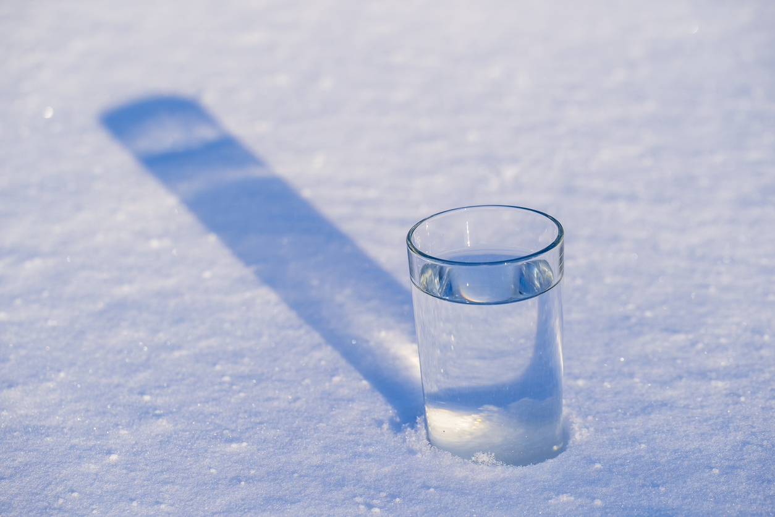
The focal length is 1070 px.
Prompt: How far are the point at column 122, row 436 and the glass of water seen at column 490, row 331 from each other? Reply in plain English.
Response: Best guess: 19.8 cm.

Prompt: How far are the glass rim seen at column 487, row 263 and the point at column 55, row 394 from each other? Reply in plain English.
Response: Best guess: 26.1 cm.

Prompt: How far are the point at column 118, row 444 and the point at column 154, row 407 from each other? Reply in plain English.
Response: Best guess: 3.4 cm.

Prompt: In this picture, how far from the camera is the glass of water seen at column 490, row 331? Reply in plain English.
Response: The camera is 46.9 cm from the glass of water seen at column 490, row 331.

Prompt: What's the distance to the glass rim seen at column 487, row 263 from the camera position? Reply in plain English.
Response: Somewhere near 45.2 cm.

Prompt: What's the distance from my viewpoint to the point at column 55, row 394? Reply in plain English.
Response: Roughly 57.4 cm from the viewpoint.

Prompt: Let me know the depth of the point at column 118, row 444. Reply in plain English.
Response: About 52.9 cm.

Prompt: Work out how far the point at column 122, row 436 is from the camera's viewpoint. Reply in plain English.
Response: The depth is 53.5 cm.

